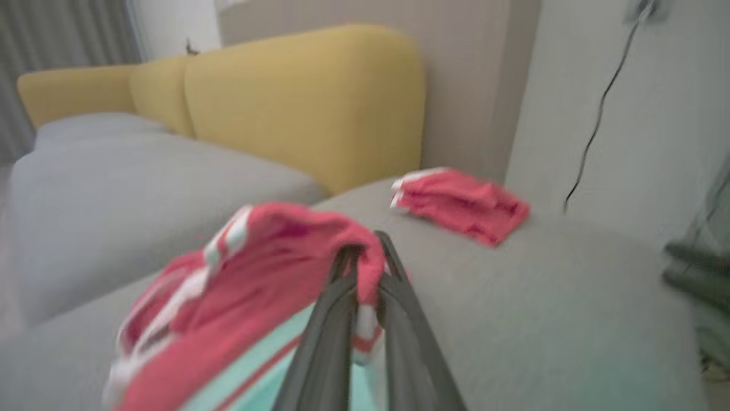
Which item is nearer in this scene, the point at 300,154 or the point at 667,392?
the point at 667,392

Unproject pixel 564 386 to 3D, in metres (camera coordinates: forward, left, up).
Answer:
(0.185, -0.138, -0.117)

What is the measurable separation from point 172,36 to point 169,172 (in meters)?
1.986

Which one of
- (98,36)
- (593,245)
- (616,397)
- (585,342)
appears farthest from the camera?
(98,36)

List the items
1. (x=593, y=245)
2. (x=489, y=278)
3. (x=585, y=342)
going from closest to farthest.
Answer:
(x=585, y=342)
(x=489, y=278)
(x=593, y=245)

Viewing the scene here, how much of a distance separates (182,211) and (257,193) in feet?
0.462

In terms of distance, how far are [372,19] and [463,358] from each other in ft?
3.195

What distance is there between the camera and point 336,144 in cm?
68.8

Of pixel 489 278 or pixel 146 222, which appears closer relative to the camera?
pixel 489 278

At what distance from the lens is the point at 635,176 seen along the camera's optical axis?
0.624 metres

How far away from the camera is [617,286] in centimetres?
28.4

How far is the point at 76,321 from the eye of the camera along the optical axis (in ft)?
0.764

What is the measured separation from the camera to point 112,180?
0.573 m

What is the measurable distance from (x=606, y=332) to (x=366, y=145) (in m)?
0.563

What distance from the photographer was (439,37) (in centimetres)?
74.2

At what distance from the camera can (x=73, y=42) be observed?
2240mm

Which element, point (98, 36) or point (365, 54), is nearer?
point (365, 54)

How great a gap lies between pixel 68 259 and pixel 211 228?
0.190 meters

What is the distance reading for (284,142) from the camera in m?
0.835

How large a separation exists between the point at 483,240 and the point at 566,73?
0.596m

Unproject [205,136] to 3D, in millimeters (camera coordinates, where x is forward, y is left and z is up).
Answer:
(1260, 729, 369)

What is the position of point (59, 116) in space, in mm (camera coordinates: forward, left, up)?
(1799, 2100, 697)

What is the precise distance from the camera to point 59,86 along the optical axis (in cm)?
175.1
